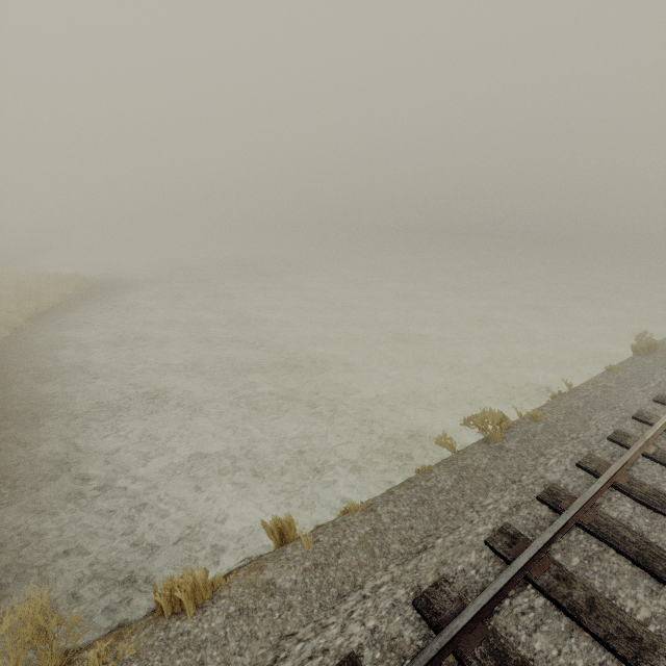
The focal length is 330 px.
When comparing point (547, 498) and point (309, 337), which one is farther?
point (309, 337)

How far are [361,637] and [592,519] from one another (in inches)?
151

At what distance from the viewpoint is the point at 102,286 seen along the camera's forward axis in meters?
20.6

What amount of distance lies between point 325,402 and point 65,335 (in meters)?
11.1

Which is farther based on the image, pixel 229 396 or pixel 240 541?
pixel 229 396

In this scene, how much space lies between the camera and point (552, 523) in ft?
15.3

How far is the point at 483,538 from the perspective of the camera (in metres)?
4.68

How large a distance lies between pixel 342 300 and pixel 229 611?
17697 millimetres

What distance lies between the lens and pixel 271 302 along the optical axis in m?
19.3

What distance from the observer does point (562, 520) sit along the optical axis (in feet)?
15.4

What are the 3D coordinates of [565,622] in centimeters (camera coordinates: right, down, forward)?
(262, 326, 375)

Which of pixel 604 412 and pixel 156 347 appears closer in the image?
pixel 604 412

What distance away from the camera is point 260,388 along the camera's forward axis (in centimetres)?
1023

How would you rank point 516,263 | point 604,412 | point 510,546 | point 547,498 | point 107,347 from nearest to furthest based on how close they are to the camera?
1. point 510,546
2. point 547,498
3. point 604,412
4. point 107,347
5. point 516,263

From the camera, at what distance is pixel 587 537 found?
15.5 ft

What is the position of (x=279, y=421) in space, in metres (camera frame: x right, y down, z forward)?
(-1.40, 2.33, 8.70)

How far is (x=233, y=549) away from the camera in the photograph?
539 cm

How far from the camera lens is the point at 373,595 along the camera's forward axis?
398cm

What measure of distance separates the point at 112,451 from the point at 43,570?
263cm

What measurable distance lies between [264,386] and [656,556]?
29.0ft

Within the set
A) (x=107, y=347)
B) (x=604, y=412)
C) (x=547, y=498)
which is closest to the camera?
(x=547, y=498)
